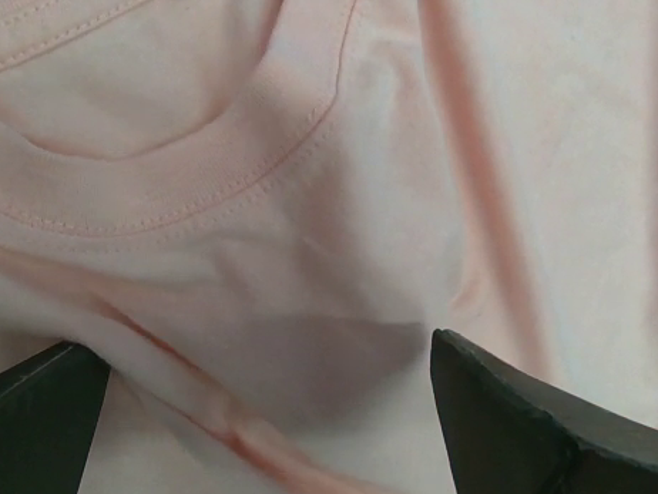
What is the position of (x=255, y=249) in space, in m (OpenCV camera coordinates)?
(-0.019, 0.001, 0.140)

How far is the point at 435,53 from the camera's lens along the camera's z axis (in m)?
0.170

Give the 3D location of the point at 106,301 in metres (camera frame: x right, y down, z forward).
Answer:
(-0.055, 0.013, 0.133)

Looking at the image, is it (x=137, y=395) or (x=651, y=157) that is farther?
(x=651, y=157)

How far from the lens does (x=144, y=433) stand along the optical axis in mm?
149

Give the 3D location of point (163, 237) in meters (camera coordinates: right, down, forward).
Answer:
(-0.040, -0.002, 0.131)

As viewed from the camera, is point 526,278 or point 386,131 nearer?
point 386,131

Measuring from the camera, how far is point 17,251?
123mm

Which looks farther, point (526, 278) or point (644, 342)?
point (644, 342)

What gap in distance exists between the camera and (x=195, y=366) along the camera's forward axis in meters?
0.148

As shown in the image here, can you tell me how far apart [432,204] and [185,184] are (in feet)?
0.223

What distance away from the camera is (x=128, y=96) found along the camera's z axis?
133mm

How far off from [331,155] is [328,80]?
1.9cm

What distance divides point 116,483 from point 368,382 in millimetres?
75

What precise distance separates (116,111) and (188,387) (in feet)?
0.240

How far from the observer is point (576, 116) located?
7.97 inches

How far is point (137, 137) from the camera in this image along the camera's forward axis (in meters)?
0.136

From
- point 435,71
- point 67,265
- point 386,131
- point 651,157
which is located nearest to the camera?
point 67,265

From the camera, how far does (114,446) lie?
146 millimetres

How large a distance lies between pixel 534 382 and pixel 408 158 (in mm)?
70

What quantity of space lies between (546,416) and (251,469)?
96 millimetres

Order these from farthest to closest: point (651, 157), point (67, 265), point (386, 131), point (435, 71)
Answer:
point (651, 157), point (435, 71), point (386, 131), point (67, 265)

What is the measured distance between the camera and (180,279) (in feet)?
0.444
